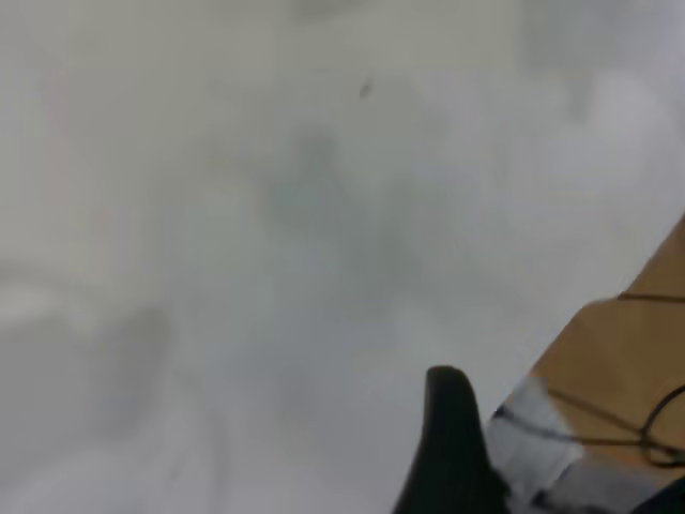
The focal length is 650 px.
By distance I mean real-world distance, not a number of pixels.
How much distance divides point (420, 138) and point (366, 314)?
0.404 feet

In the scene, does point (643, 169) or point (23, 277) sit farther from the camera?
point (643, 169)

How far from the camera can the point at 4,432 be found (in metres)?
0.304

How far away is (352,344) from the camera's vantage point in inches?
15.96

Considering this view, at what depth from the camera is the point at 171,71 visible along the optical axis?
345 mm

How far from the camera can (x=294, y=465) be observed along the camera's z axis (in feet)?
1.260

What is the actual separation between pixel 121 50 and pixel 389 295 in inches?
8.20

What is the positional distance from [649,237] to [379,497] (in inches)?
13.21

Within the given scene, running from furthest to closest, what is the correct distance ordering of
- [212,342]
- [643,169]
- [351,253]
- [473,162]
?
[643,169]
[473,162]
[351,253]
[212,342]

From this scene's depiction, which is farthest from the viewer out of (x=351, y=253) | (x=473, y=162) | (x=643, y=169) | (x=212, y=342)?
(x=643, y=169)

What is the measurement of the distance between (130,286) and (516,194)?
0.939ft

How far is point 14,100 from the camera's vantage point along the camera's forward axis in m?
0.304

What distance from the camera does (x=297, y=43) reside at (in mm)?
387

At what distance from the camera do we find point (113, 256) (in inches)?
12.91

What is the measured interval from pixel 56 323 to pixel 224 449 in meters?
0.112

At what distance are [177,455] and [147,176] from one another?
147 mm

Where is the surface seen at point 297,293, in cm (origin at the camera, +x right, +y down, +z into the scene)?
(-3.1, 1.7, 38.4)

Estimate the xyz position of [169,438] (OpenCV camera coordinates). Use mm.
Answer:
(-94, 91, 345)

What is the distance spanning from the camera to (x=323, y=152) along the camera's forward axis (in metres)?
0.395

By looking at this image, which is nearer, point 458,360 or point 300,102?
point 300,102

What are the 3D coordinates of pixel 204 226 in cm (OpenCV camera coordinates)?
(-7.8, -2.1, 35.3)

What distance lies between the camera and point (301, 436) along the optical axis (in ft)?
1.267

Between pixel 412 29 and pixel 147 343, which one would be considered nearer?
pixel 147 343
